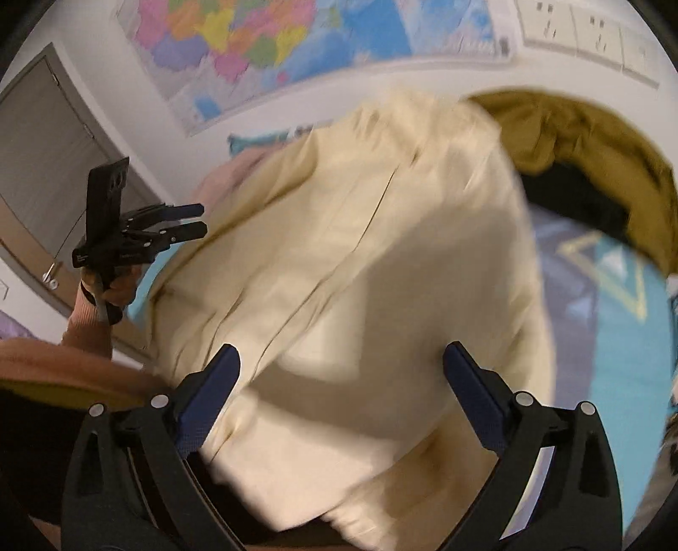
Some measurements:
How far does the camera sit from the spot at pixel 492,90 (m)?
about 0.268 m
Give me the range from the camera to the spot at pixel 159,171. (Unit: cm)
about 115.4 cm
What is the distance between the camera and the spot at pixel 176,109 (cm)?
about 63.3 cm
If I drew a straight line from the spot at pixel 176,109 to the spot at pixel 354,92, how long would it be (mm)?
about 674 mm
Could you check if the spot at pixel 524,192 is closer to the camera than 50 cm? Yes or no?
yes
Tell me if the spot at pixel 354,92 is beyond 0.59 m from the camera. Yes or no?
no
